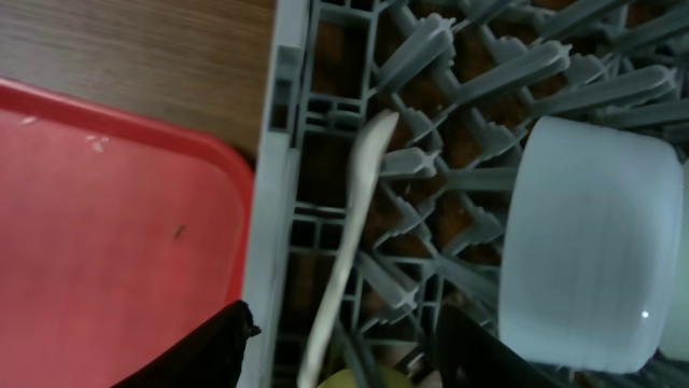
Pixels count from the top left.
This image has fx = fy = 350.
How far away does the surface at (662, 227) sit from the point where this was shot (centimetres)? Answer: 12.2
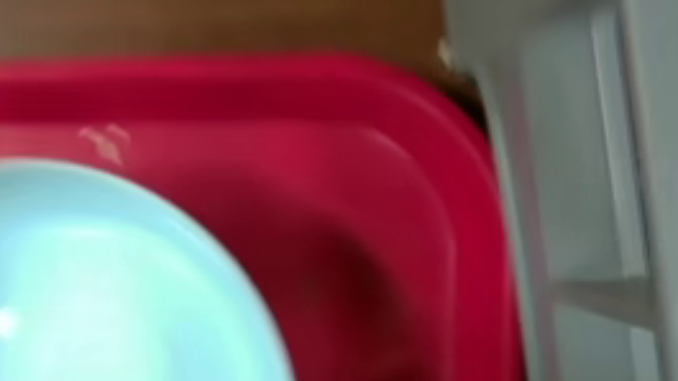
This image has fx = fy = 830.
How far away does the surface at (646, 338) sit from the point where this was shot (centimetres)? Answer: 15.6
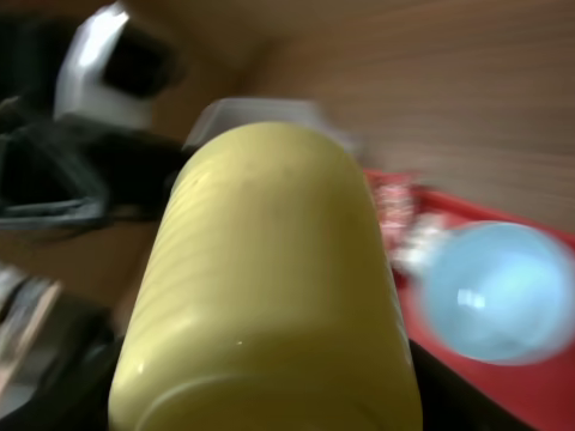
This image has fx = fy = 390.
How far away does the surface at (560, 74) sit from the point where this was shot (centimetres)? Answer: 42.0
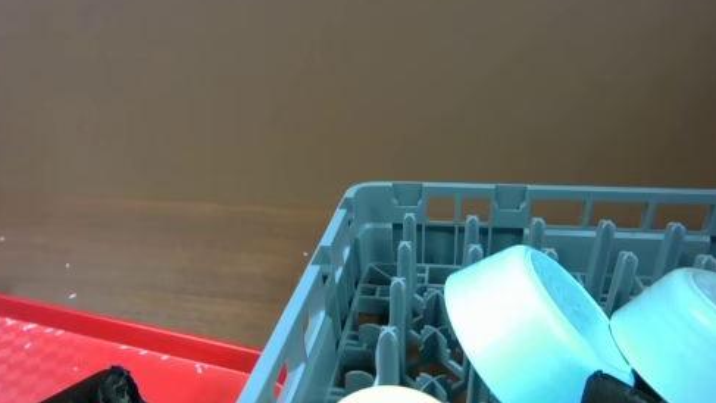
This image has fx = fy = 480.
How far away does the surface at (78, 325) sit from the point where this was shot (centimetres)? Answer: 41.6
